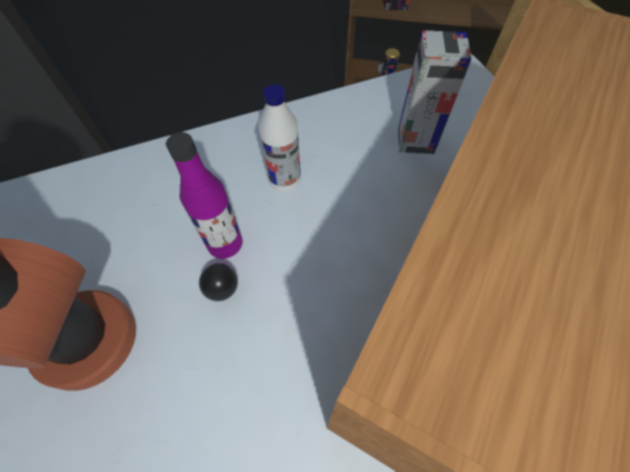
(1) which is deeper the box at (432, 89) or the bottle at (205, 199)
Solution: box
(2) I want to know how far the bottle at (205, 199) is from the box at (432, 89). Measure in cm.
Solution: 39.2
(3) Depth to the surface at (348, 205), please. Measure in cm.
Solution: 64.5
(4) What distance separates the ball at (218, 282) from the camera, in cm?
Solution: 51.5
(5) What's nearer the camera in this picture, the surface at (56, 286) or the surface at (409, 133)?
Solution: surface at (56, 286)
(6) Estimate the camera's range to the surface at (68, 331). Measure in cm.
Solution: 43.1
